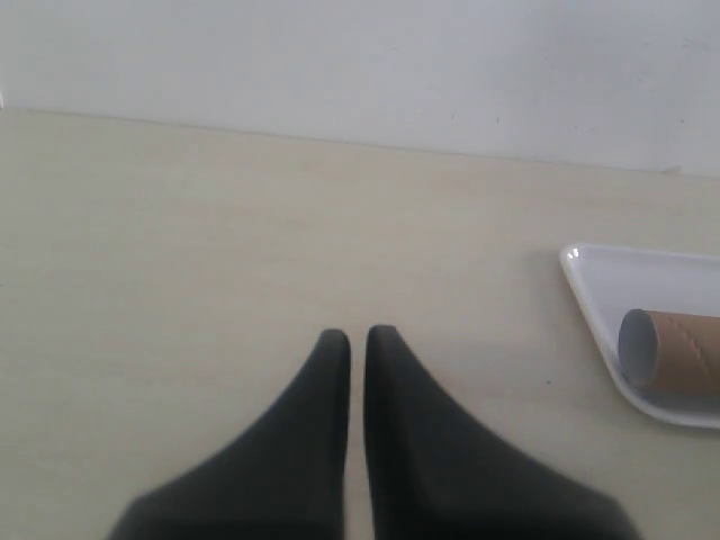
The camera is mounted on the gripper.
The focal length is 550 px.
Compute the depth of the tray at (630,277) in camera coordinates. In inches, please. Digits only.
18.8
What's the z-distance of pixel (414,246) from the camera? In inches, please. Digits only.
19.5
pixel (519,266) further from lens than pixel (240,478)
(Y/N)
Y.
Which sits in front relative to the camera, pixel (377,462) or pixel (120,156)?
pixel (377,462)
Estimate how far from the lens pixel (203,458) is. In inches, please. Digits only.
11.9
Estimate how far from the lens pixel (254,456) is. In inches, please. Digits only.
2.6
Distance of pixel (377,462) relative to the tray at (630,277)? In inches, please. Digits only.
17.5
